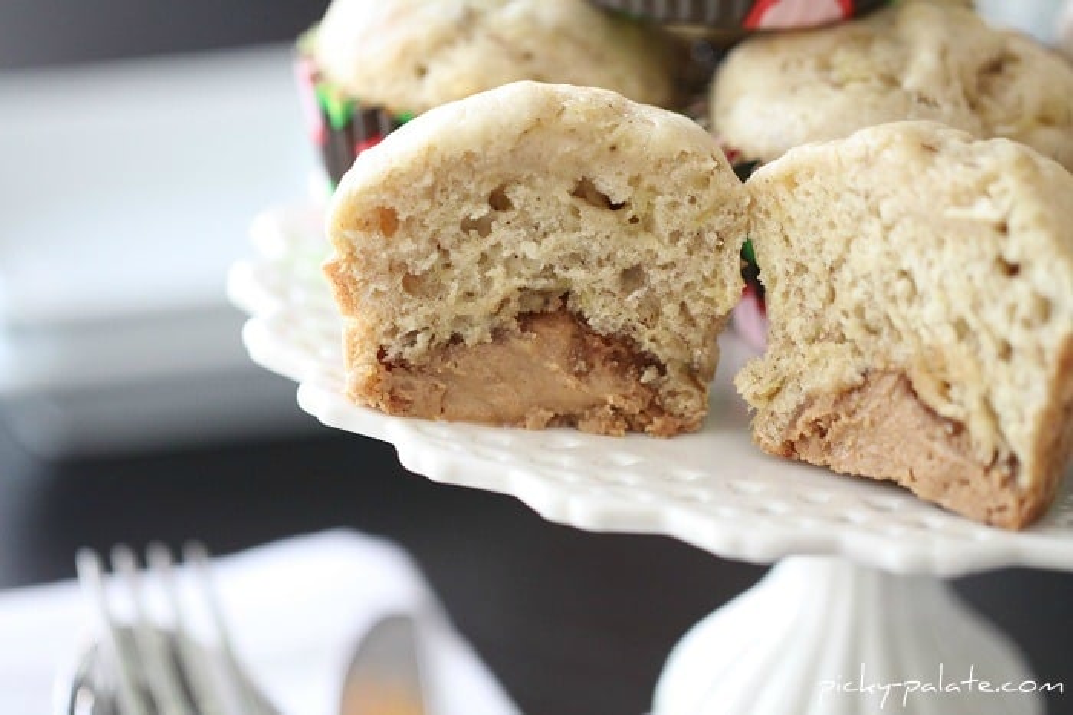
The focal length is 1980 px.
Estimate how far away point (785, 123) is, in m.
0.375
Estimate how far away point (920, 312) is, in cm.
30.6
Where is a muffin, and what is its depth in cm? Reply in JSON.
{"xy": [537, 263], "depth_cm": 32.8}
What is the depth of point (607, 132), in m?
0.317
